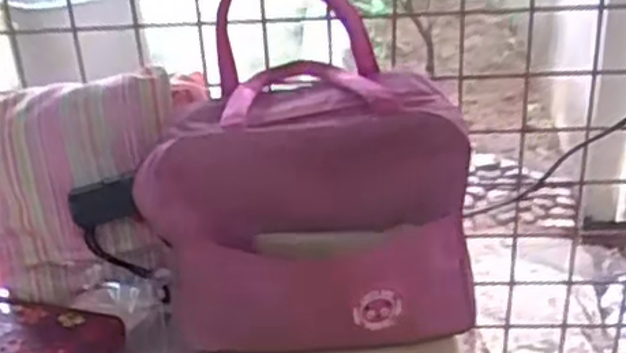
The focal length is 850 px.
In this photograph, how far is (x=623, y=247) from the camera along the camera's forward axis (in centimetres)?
88.4

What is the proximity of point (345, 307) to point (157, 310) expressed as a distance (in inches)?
6.98

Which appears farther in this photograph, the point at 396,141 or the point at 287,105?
the point at 287,105

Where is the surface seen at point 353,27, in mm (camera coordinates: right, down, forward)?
(30, -109, 626)

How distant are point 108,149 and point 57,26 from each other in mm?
144

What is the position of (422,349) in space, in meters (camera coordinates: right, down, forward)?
(0.085, 0.135, 0.671)

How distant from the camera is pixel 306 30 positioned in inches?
31.29

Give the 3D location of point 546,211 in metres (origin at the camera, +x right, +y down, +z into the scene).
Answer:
(0.229, 0.035, 0.849)

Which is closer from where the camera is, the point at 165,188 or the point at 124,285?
the point at 165,188

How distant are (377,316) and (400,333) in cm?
2.9

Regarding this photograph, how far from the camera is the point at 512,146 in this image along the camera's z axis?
81.8cm

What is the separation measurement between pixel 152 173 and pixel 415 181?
0.201m

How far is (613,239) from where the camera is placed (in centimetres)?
88.2

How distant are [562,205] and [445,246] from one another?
0.790ft

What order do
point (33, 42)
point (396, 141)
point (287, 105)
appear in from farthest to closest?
point (33, 42) > point (287, 105) > point (396, 141)

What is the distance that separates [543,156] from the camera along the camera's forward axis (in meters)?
0.799

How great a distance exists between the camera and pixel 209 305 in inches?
25.10

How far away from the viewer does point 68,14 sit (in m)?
0.740

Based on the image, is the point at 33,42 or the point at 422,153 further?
the point at 33,42

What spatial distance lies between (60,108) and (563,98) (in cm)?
46.1

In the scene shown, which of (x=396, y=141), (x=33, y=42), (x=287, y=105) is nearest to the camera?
(x=396, y=141)

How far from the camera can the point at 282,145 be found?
0.619 meters

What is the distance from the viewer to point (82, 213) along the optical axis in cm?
68.0
